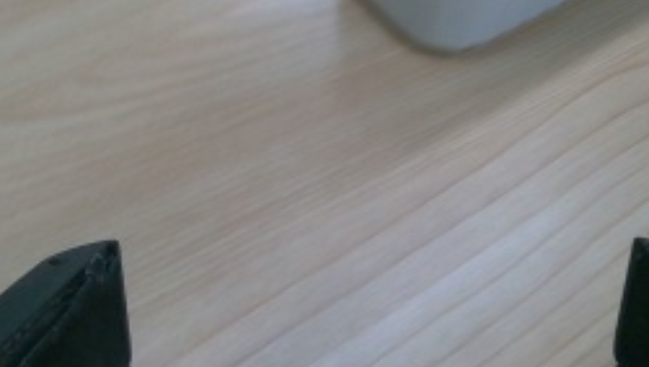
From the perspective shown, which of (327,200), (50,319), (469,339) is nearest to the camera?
(50,319)

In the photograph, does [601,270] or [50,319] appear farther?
[601,270]

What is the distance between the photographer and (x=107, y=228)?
0.537 feet

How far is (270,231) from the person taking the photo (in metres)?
0.166

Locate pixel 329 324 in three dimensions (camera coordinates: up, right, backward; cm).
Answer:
(-3.9, 0.1, -15.1)

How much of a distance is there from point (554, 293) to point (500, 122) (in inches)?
2.38

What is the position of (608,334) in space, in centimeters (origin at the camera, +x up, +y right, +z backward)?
(-4.2, 7.9, -15.4)

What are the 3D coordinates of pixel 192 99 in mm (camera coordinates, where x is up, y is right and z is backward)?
(28, -44, -190)

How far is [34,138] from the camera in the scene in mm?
179

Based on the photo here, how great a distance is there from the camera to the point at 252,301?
15.4 centimetres

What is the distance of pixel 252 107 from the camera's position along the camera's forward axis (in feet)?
0.621

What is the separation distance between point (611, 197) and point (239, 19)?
0.462ft

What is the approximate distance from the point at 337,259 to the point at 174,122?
71 mm

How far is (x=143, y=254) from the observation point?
160 mm

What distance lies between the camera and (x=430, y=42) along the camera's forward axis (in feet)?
0.650

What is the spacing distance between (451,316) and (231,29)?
0.127 metres

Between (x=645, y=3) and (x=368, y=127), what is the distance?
0.406ft

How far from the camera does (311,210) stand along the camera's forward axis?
0.170 metres

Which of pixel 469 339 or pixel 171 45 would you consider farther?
pixel 171 45

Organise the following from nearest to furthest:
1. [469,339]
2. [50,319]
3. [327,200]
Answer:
[50,319] → [469,339] → [327,200]

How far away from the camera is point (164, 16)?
0.687 feet

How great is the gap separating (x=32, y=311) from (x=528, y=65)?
18.3cm

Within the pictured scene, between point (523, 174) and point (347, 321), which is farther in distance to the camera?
point (523, 174)
